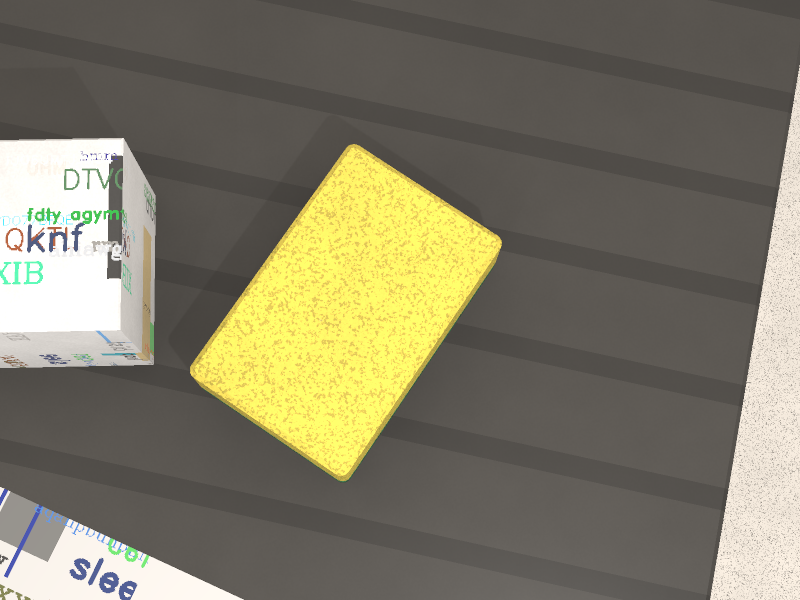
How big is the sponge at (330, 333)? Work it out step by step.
Real size ~ 10.6 cm
Opposite edges: (265, 430), (427, 191)
Size in the image = sqrt((427 - 265)**2 + (430 - 191)**2) = 289 px
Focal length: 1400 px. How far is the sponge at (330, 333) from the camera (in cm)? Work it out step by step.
Depth = focal length * real size / size in the image = 1400 * 10.6 / 289 = 51.3 cm
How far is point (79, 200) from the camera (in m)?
0.47
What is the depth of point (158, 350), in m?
0.54
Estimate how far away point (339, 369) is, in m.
0.50
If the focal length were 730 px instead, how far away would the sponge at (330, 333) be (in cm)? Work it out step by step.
Depth = focal length * real size / size in the image = 730 * 10.6 / 289 = 26.8 cm
